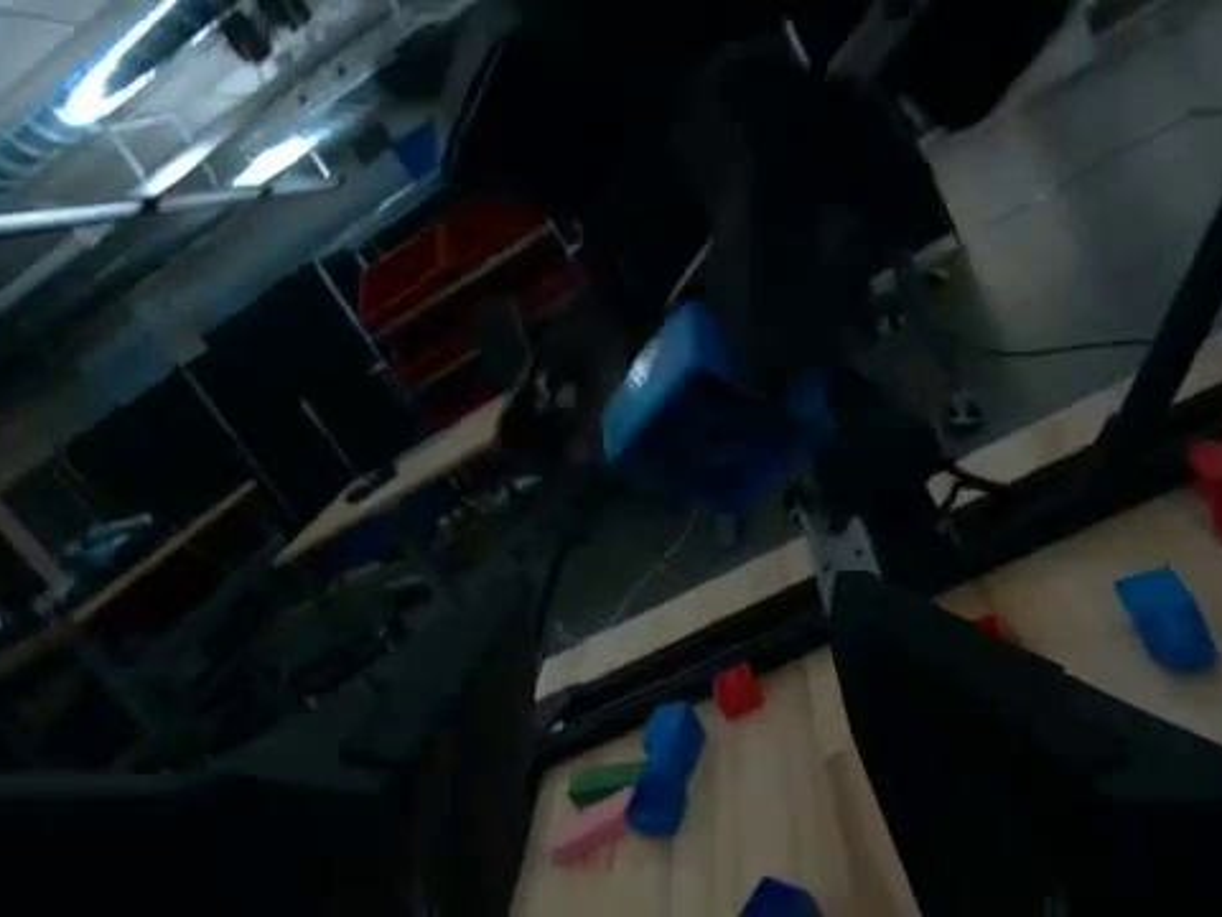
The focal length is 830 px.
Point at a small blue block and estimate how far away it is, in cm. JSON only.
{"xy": [1151, 594], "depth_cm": 46.0}
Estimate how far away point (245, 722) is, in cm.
252.4
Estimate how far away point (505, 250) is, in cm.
378.2
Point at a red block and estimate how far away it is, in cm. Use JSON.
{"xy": [739, 699], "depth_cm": 63.0}
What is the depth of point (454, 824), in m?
0.063
